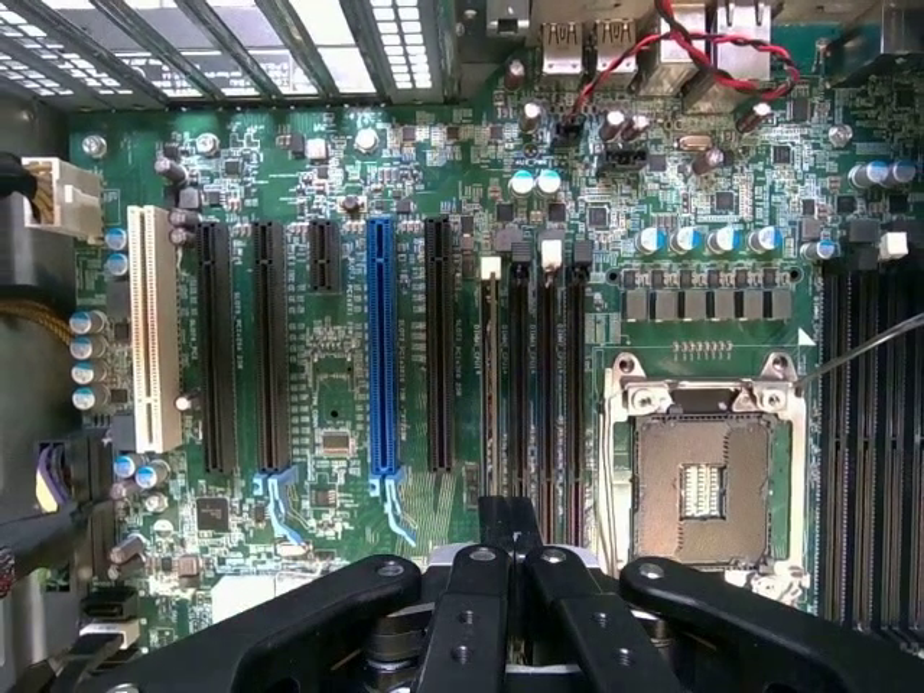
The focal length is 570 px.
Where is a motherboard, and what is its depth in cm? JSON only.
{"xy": [367, 318], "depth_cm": 20.8}
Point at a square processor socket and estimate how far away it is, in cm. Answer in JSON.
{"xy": [703, 465], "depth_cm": 20.9}
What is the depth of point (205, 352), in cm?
20.2
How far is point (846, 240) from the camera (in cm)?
20.1
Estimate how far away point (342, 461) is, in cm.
21.2
